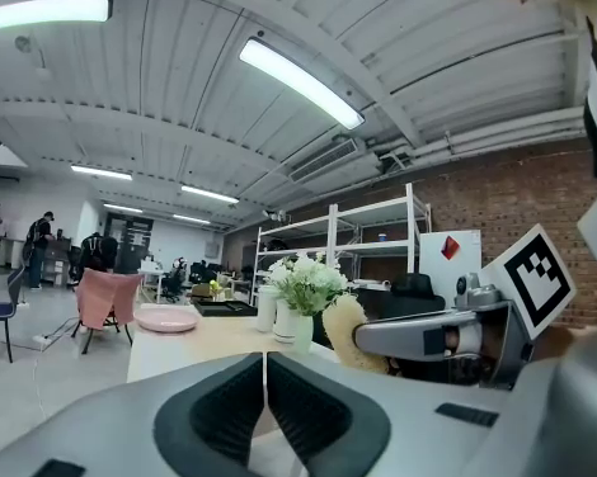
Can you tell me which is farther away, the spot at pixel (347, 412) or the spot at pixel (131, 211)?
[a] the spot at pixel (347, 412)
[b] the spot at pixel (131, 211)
[b] the spot at pixel (131, 211)

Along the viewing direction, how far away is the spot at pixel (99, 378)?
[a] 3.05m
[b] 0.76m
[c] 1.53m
[b] 0.76m

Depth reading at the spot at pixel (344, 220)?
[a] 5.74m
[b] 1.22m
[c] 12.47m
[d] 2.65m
[d] 2.65m

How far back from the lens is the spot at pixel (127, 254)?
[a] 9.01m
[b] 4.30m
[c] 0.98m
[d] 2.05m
[b] 4.30m

